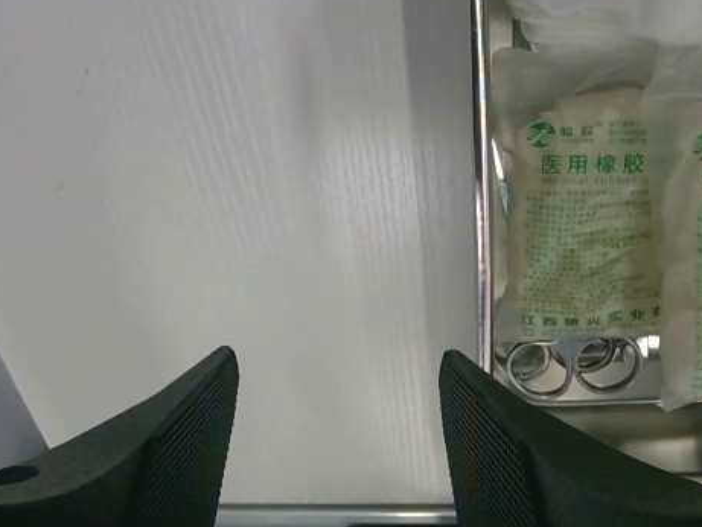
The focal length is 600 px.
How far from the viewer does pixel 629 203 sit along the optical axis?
173mm

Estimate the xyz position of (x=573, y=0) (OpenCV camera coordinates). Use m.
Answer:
(0.060, -0.071, 0.162)

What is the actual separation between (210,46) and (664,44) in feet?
0.488

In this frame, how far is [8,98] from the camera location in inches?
9.27

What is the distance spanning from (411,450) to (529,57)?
0.671 feet

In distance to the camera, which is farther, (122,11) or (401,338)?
(401,338)

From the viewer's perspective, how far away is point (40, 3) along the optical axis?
0.216 metres

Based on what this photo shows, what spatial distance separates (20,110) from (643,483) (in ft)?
0.832

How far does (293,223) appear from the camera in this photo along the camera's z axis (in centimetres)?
24.9

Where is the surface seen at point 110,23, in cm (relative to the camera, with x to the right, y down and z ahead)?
(-8.8, -8.8, 21.7)

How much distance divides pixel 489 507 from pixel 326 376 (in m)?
0.193

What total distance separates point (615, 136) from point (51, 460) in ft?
0.554

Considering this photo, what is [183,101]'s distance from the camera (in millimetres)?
228

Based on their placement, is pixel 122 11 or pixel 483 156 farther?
pixel 122 11

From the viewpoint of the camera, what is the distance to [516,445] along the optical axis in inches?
3.37

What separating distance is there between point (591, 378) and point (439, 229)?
0.102m

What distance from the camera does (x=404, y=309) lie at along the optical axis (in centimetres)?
26.3

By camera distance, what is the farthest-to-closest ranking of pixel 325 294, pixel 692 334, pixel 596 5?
pixel 325 294
pixel 692 334
pixel 596 5

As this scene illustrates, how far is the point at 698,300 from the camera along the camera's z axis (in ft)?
0.583

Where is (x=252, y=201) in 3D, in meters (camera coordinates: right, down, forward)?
(-0.041, -0.025, 0.246)

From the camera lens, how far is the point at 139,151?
240 millimetres

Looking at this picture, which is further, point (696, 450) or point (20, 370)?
point (20, 370)

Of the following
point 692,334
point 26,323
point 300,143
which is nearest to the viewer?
point 692,334
